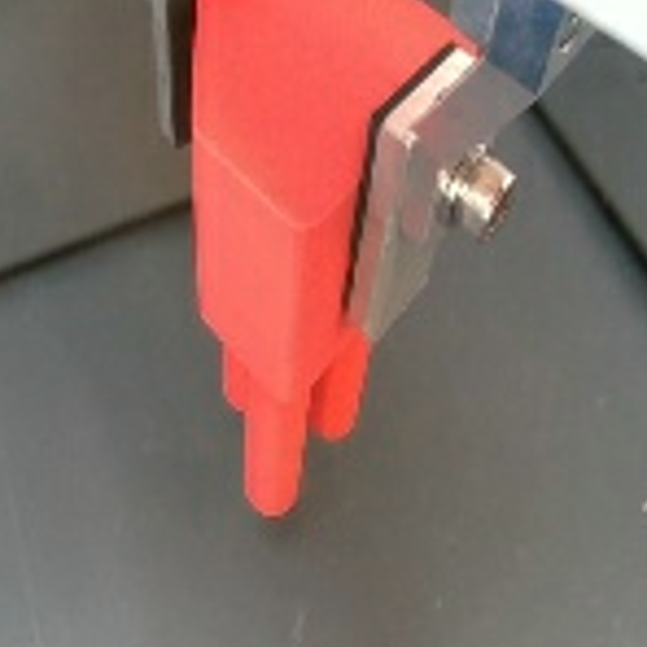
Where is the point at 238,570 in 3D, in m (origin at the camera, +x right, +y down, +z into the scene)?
(-0.028, 0.060, 0.219)

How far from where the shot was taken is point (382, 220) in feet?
0.406

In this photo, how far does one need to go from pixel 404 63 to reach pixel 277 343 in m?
0.049

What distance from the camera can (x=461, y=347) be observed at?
268 millimetres

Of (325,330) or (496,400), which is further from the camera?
(496,400)

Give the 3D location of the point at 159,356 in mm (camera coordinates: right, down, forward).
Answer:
(-61, 9, 250)

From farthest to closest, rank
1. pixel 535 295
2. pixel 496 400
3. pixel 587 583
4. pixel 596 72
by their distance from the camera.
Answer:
pixel 596 72
pixel 535 295
pixel 496 400
pixel 587 583

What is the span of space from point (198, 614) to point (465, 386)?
0.379 feet

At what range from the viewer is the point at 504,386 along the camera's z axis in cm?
26.3

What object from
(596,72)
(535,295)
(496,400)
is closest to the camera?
(496,400)

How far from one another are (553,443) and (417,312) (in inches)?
2.37

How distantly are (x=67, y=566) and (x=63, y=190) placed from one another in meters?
0.107

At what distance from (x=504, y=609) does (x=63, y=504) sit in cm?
14.6

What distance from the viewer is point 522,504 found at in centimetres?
24.2

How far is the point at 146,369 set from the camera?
0.809ft

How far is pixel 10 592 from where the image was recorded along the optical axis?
8.07 inches

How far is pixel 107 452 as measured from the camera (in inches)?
9.07

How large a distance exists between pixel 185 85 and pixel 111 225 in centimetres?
12.1

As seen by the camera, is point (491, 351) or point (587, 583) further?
point (491, 351)

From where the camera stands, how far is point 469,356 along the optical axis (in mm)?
267

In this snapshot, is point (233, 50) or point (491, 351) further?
point (491, 351)

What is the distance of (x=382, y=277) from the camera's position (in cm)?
13.2

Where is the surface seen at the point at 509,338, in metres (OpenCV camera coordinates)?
(0.070, 0.005, 0.273)
